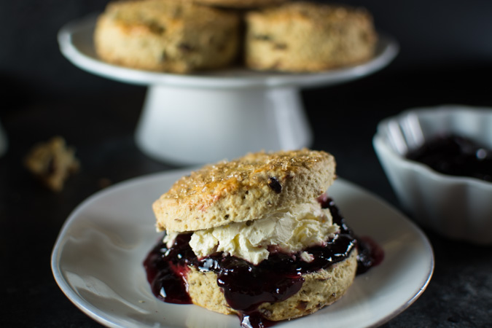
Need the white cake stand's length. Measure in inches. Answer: 7.4 inches
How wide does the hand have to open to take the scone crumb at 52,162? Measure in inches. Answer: 1.0 inches
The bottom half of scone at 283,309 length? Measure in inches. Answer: 2.5 inches
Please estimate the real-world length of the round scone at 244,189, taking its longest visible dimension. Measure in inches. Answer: 2.9 inches
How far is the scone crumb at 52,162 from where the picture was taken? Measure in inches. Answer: 18.3 inches
